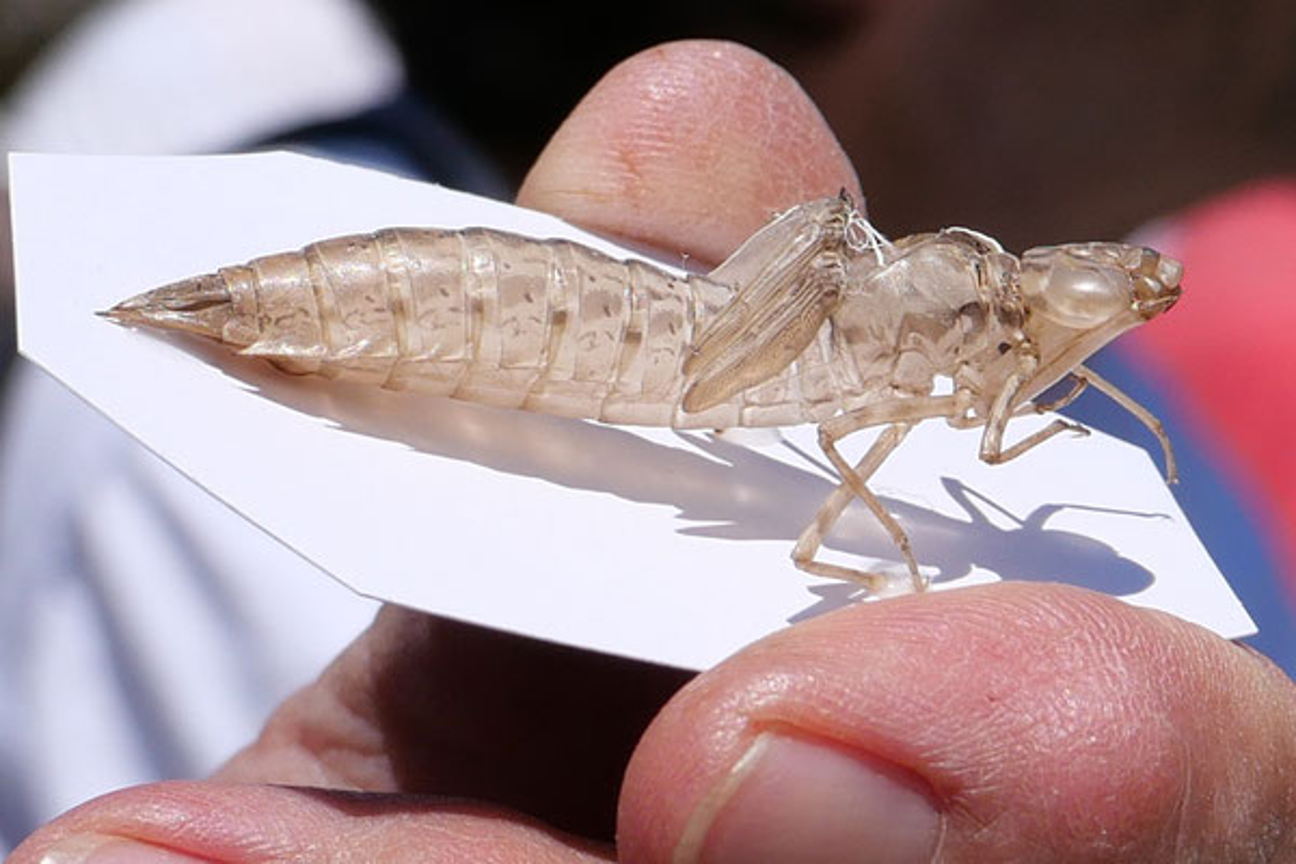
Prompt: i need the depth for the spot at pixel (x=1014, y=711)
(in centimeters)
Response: Its depth is about 8 centimeters.

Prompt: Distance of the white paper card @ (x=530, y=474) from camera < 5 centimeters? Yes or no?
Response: No

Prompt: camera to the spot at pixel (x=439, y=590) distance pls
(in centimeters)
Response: 8 centimeters.

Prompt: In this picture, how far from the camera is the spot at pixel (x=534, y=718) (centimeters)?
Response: Roughly 11 centimeters from the viewpoint.

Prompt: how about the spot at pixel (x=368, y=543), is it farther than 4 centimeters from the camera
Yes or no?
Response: Yes

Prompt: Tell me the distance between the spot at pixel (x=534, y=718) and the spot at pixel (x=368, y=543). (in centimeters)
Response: They're about 3 centimeters apart.

